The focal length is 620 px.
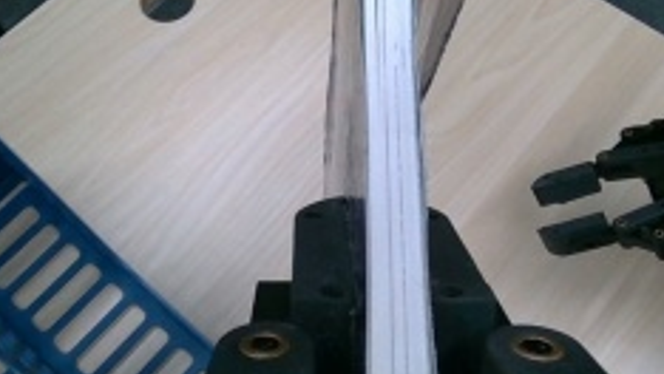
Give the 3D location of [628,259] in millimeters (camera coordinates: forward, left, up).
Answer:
(457, -218, -54)

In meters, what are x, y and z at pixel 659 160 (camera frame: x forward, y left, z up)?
(0.376, -0.196, 0.016)

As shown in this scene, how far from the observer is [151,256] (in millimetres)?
454

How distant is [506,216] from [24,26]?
444 millimetres

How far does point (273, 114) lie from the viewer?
50.7cm

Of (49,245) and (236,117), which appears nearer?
(49,245)

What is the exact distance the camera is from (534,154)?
1.618 ft

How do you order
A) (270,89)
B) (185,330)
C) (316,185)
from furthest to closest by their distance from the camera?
1. (270,89)
2. (316,185)
3. (185,330)

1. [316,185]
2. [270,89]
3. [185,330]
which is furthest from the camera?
[270,89]

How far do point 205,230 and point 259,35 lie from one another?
185 millimetres

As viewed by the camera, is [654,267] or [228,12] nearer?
[654,267]

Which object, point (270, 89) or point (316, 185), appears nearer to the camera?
point (316, 185)

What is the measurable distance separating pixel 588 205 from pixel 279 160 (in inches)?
9.50

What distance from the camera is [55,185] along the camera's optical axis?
480mm

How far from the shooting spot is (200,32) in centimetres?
54.2

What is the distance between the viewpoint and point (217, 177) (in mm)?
483

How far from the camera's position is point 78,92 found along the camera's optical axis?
517mm

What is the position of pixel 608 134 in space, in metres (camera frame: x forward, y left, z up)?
(0.500, -0.221, 0.041)

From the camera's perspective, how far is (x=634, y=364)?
42.4cm

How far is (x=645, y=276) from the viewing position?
451 millimetres

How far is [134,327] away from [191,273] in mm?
55

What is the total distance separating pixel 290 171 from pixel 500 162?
0.542 ft

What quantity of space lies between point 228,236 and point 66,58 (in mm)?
224
